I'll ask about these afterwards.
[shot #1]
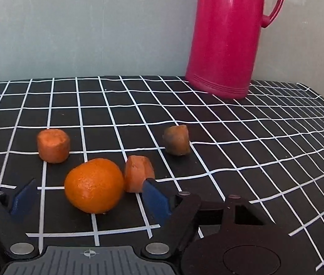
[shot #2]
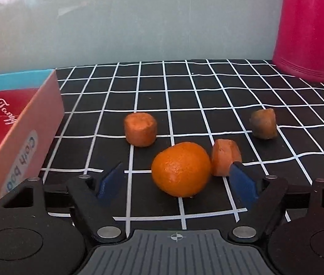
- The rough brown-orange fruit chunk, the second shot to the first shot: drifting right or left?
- left
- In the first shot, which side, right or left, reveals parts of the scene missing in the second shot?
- right
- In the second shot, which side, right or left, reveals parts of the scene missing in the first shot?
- left
